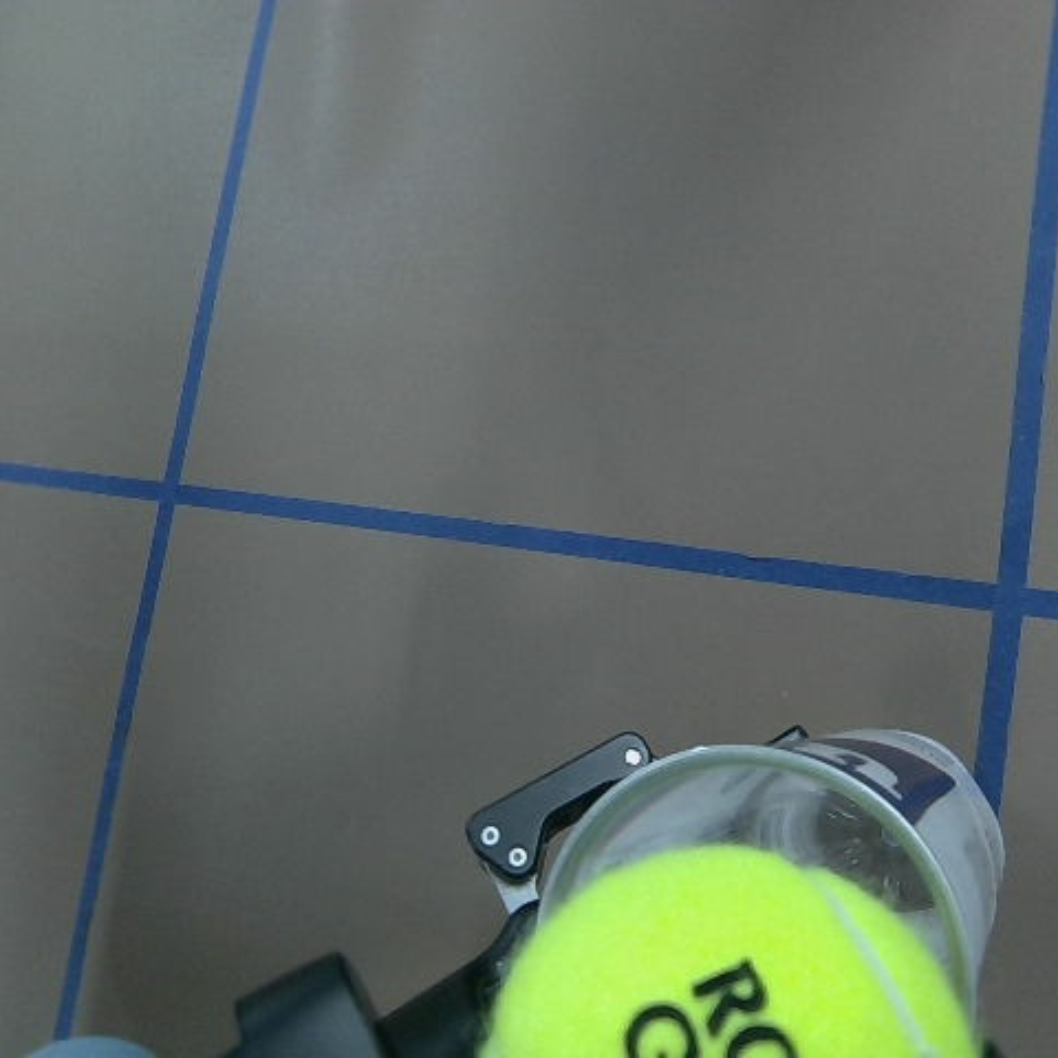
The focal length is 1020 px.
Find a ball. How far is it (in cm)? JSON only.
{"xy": [717, 948], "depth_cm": 10.1}
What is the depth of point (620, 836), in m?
0.194
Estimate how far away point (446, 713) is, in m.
0.441
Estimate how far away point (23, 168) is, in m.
0.589
